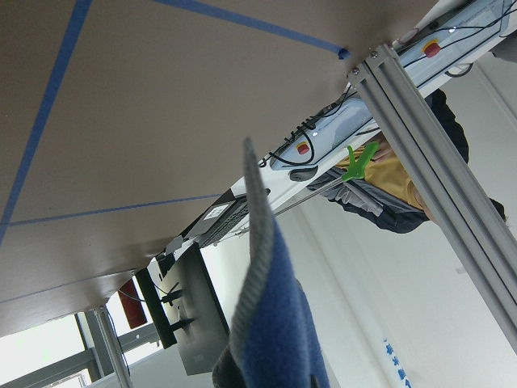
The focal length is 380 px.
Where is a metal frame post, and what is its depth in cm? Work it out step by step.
Position in the image: (474, 229)
Edges: (431, 209), (477, 181)
Size in pixels = √((477 - 431)² + (209 - 181)²) = 54 px
Physical size ≈ 6.3 cm
Depth = focal length · physical size / size in pixels = 380 · 6.3 / 54 = 44.3 cm
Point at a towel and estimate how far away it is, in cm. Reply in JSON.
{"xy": [273, 351], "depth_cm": 12.0}
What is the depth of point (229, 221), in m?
1.322
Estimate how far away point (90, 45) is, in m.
0.306
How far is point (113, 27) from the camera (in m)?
0.300
